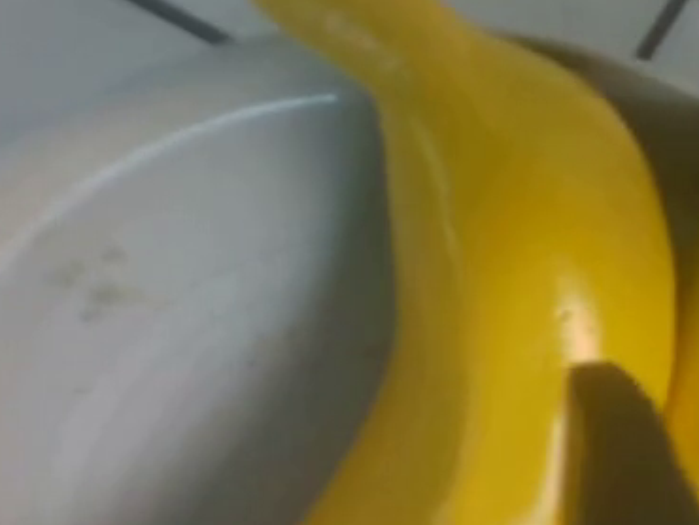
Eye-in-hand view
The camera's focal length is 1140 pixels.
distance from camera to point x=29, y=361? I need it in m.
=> 0.190 meters.
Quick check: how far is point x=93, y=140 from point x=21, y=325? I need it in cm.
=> 3.4 centimeters.
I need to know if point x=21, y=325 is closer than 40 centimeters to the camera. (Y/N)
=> Y.
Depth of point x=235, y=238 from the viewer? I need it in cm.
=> 18.6 centimeters.
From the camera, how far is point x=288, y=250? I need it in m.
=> 0.188 meters.
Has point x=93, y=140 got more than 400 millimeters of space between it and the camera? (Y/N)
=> N.
